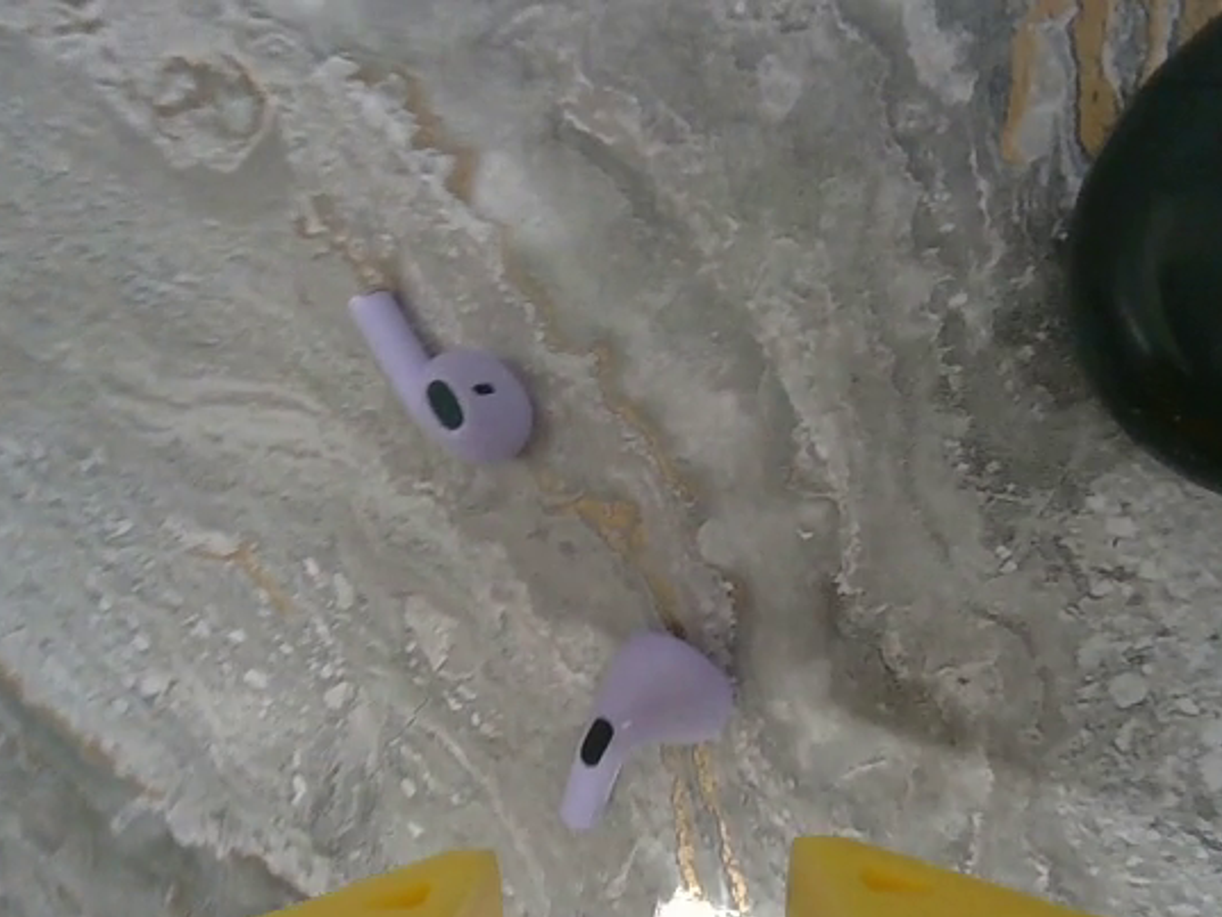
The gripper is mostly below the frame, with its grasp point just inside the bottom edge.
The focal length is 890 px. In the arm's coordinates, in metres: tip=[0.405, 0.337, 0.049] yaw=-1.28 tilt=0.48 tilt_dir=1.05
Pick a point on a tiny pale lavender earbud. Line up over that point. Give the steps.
Tiny pale lavender earbud: pixel (663, 695)
Going straight down, the gripper lands at: (715, 785)
Gap right in the picture: about -0.004 m
Gap up in the picture: about 0.016 m
Picture right, in the arm's axes = (cos(yaw), sin(yaw)) = (cos(-1.28), sin(-1.28)) = (0.287, -0.958)
Picture up, in the arm's axes = (-sin(yaw), cos(yaw)) = (0.958, 0.287)
Move = gap right * picture right + gap up * picture up = -0.004 * (0.287, -0.958) + 0.016 * (0.958, 0.287) = (0.014, 0.008) m
Target = tip + move = (0.405, 0.337) + (0.014, 0.008) = (0.419, 0.345) m
Length of the move = sqrt(0.014^2 + 0.008^2) = 0.016 m
Already lined up (within 0.02 m)? 0.016 < 0.02, so yes
